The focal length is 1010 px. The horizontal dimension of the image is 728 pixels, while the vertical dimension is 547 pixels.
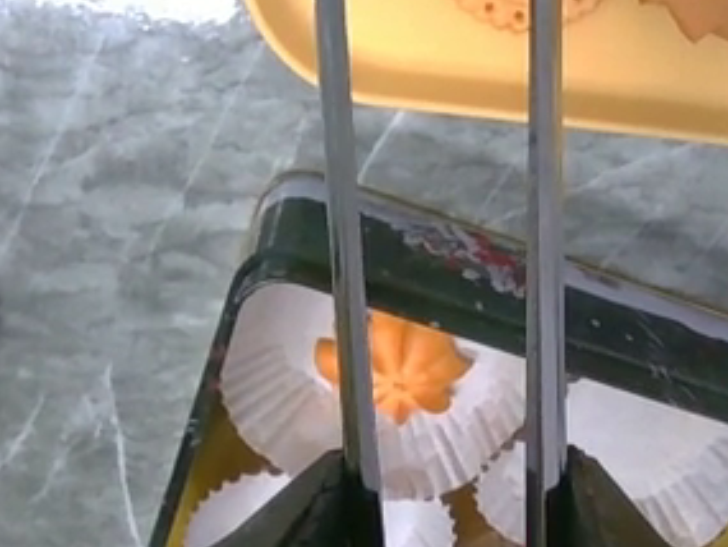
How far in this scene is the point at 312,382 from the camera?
30.9 cm

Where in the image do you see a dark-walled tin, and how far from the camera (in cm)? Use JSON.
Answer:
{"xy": [655, 328], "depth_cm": 27.6}

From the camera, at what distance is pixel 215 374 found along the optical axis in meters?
0.278

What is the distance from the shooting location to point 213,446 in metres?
0.298

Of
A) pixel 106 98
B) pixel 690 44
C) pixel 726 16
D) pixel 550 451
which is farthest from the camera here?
pixel 106 98

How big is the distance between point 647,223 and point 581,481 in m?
0.175

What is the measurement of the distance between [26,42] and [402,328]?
12.3 cm

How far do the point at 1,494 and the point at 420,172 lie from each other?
18.9 cm

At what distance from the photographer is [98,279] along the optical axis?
0.306 metres

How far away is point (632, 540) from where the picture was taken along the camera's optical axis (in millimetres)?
101

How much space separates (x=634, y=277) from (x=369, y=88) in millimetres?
99

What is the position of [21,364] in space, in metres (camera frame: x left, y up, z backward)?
(0.105, -0.029, -0.324)

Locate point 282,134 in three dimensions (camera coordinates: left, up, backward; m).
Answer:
(0.021, 0.037, -0.278)

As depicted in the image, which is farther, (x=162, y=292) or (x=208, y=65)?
(x=162, y=292)

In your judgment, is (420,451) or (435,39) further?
(420,451)

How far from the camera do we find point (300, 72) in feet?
0.839

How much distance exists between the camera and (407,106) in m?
0.256

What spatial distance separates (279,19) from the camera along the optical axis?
253mm
